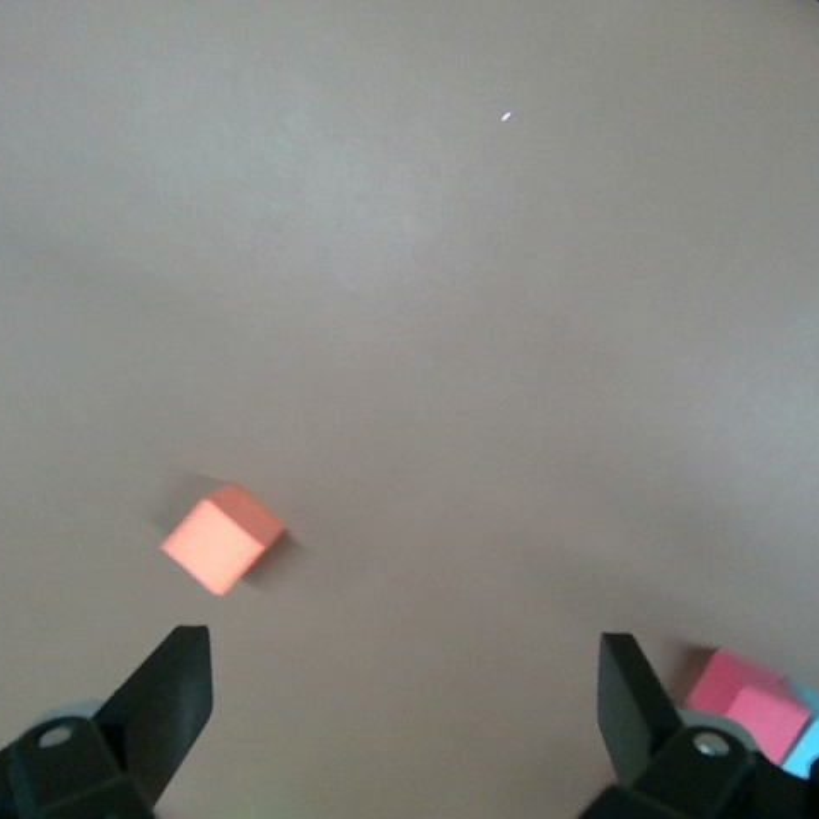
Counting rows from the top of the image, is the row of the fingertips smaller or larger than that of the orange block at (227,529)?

larger

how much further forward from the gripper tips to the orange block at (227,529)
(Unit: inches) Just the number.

15

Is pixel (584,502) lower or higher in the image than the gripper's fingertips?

higher

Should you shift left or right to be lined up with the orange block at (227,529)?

left

